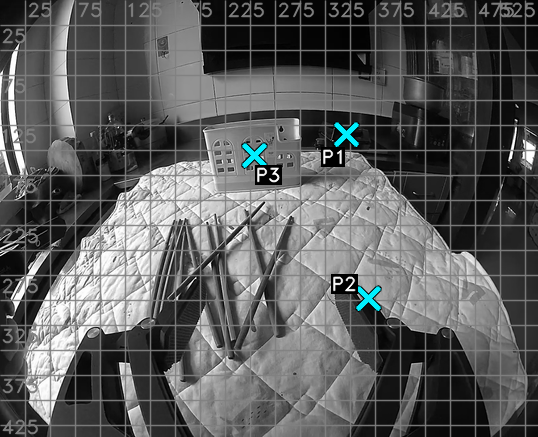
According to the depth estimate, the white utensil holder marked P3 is 397 millimetres from the camera.
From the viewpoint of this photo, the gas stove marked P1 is 828 millimetres away.
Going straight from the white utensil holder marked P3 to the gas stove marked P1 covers 645 millimetres.
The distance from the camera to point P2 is 215 millimetres.
